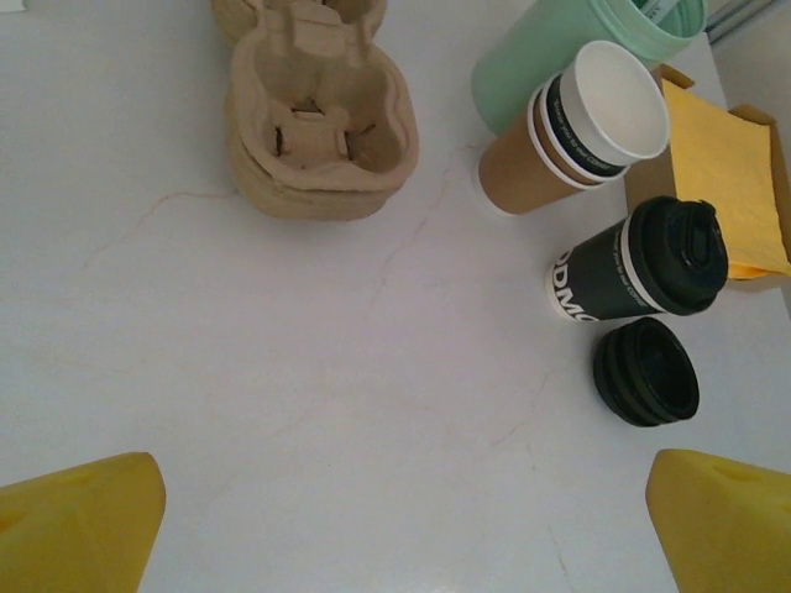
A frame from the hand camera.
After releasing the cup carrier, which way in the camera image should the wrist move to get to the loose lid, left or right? right
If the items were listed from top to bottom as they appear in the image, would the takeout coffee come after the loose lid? no
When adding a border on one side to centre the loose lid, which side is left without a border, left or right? left
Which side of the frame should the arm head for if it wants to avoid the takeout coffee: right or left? left
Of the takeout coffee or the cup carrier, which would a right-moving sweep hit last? the takeout coffee
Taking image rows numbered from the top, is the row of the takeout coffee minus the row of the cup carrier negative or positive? positive
